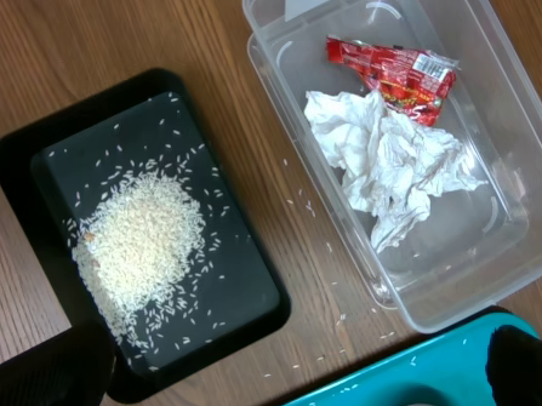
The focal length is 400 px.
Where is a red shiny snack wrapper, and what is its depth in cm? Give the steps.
Position in the image: (412, 75)
Edges: (327, 41), (446, 96)
Span in the image = √((446 − 327)² + (96 − 41)²) = 131 px
Real span ≈ 13.0 cm
Distance = focal length × real span ÷ span in the image = 400 × 13.0 ÷ 131 = 39.7 cm
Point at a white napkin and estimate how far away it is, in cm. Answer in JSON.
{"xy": [399, 156], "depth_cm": 38.1}
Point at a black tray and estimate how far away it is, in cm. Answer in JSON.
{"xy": [240, 291], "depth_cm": 40.3}
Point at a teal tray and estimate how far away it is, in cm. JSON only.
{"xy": [434, 375], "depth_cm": 41.7}
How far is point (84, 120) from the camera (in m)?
0.386
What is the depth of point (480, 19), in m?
0.336
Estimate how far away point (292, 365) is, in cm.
40.7
